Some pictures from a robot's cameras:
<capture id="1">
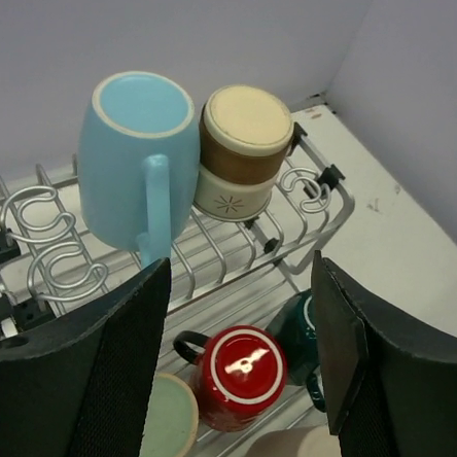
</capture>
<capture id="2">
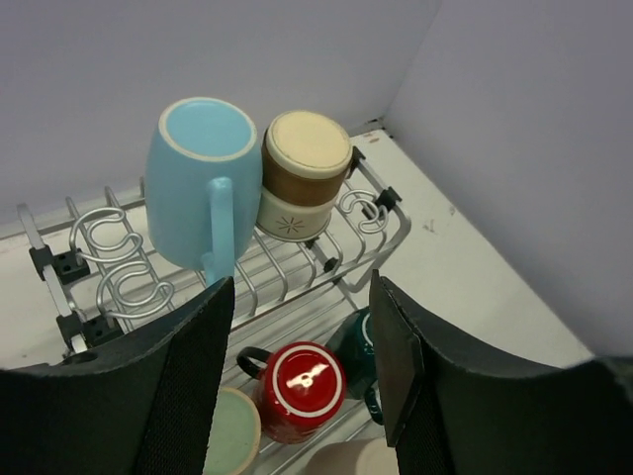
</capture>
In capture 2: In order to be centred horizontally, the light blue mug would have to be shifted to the right.
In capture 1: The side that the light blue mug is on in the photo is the left.
